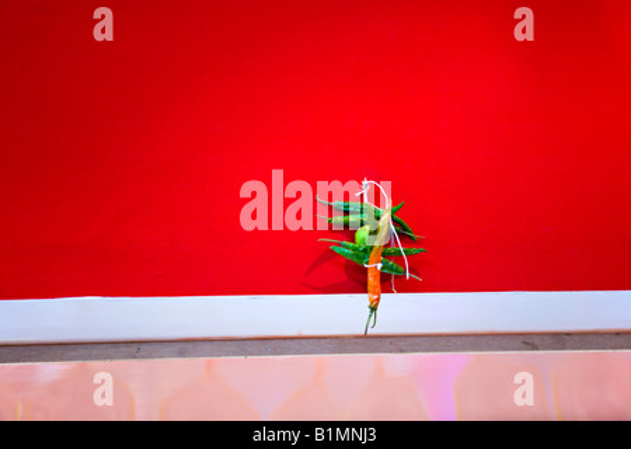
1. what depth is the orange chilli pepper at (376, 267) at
Around 39.1 cm
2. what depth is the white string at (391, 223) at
Around 39.8 cm
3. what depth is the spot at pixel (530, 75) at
Around 41.1 cm
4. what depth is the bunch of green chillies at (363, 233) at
Around 39.3 cm
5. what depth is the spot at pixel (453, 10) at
Around 41.1 cm
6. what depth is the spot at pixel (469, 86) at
Around 41.1 cm
